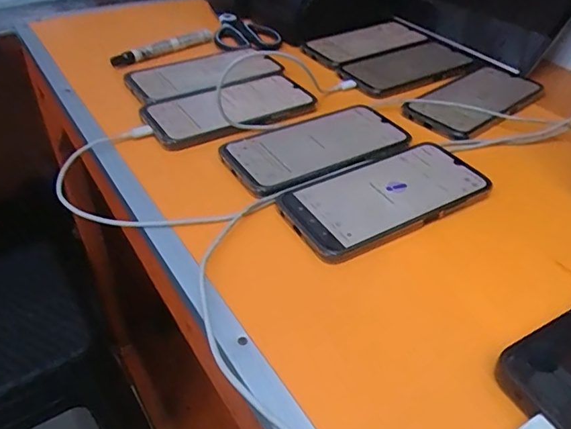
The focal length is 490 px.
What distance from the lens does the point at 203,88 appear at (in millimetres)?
507

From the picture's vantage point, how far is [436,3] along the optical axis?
743mm

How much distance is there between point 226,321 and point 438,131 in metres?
0.305

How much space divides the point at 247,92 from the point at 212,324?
29.0 cm

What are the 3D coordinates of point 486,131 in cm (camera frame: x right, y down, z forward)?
(19.8, -8.2, 48.3)

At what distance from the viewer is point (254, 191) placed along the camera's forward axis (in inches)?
15.34

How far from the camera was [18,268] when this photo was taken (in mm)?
871

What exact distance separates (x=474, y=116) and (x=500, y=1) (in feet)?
1.342

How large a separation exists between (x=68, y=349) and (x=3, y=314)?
13.2 cm

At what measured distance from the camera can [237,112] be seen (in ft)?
1.550

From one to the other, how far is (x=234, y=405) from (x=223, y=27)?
49.1 centimetres

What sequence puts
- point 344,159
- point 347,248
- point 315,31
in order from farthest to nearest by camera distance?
1. point 315,31
2. point 344,159
3. point 347,248

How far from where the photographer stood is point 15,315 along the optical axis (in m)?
0.725

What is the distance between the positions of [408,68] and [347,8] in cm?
11.9

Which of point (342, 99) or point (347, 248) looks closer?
point (347, 248)

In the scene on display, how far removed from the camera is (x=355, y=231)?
357mm

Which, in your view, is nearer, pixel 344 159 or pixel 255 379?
pixel 255 379

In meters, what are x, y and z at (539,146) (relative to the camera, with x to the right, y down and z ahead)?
(0.243, -0.065, 0.469)

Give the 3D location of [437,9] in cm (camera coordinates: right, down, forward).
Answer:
(23.4, -31.5, 75.3)

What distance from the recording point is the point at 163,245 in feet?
1.136

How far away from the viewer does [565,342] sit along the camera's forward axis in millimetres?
281

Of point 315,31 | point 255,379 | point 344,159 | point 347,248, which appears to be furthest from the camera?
point 315,31

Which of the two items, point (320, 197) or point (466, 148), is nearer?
point (320, 197)
